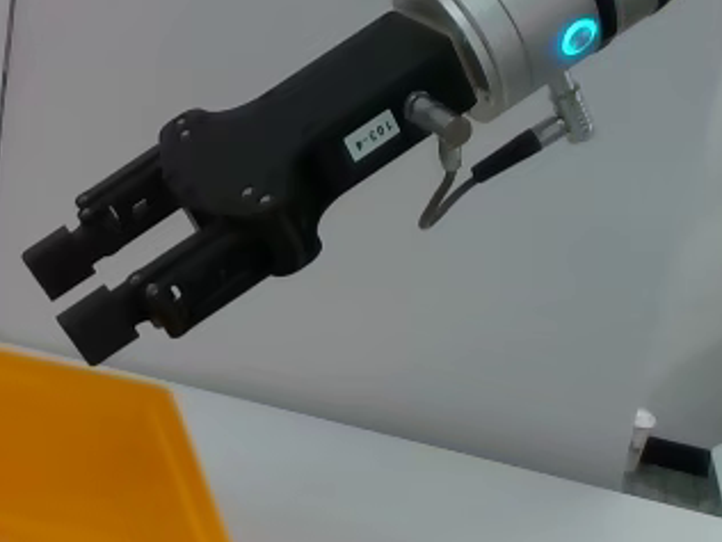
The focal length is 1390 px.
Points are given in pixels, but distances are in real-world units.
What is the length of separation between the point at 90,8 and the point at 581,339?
336mm

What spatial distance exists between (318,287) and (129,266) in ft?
0.381

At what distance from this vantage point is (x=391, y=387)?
2.652ft

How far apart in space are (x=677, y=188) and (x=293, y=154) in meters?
0.375

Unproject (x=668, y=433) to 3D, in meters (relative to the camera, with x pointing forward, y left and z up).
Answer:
(2.846, -0.608, -0.323)

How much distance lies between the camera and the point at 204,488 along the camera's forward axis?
0.490 m

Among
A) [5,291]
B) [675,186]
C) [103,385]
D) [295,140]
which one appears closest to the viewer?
[295,140]

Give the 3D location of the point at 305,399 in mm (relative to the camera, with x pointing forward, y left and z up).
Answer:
(819, 33, -76)

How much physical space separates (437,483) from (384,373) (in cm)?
8.3

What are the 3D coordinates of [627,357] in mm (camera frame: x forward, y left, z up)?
(783, -146, -48)

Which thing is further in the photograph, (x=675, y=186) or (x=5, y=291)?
(x=5, y=291)

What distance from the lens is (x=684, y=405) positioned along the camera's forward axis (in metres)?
2.830

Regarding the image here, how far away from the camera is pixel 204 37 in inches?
30.77

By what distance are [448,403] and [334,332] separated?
77 mm

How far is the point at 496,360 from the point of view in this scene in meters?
0.794

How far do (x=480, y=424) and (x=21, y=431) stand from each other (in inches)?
14.49

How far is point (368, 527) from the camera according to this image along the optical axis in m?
0.685

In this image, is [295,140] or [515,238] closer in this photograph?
[295,140]

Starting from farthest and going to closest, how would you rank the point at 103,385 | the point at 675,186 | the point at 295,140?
the point at 675,186 > the point at 103,385 > the point at 295,140

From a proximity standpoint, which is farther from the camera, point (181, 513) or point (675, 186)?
point (675, 186)

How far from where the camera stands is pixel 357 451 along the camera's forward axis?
2.544 ft

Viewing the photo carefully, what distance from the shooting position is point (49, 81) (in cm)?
80.5

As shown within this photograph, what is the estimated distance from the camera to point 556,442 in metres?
0.800
